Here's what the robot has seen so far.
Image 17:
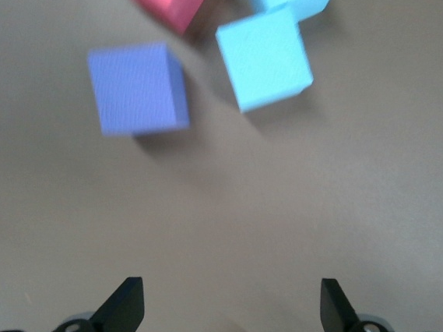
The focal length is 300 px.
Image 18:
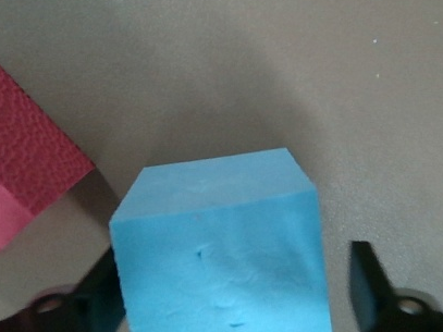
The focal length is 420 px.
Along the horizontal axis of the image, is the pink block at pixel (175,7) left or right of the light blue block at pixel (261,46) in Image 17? left
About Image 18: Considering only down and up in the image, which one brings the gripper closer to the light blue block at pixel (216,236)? up
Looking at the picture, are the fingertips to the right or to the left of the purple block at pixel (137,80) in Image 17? right
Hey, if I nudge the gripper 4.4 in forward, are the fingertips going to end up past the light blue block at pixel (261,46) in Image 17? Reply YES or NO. YES
